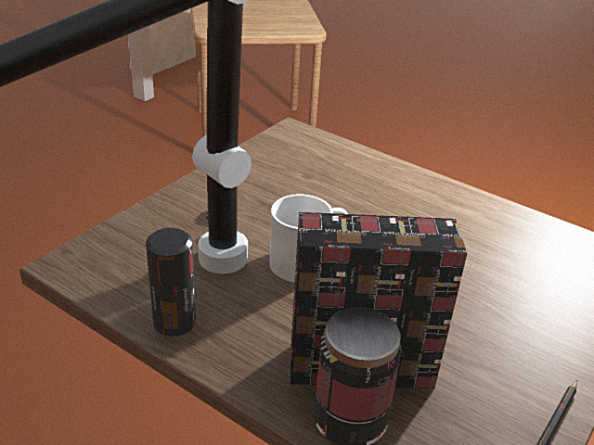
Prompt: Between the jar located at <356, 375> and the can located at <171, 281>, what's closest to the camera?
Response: jar

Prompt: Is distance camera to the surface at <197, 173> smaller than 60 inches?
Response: yes

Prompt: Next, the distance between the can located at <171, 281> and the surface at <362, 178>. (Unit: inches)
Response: 19.2

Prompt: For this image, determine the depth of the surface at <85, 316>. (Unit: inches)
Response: 35.6

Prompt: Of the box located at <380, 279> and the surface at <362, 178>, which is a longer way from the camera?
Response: surface at <362, 178>

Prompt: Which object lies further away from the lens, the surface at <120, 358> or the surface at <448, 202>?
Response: surface at <120, 358>

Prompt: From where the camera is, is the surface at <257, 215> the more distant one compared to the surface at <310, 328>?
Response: yes

